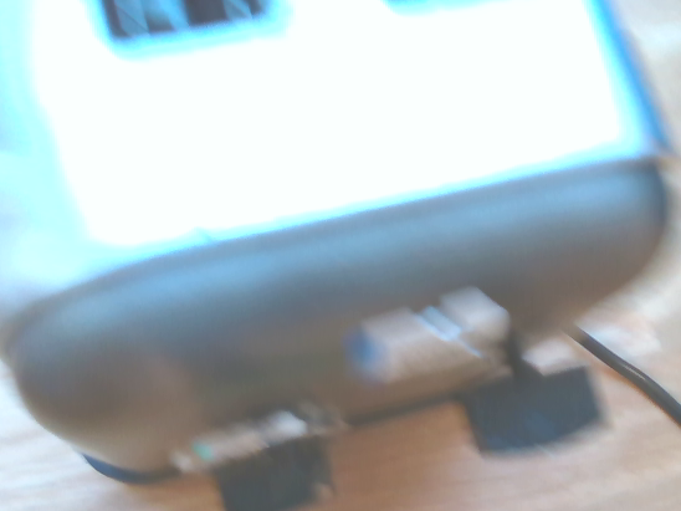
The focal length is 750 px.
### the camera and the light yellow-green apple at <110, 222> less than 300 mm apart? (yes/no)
I can't find the light yellow-green apple in this picture.

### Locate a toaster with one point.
<324, 157>

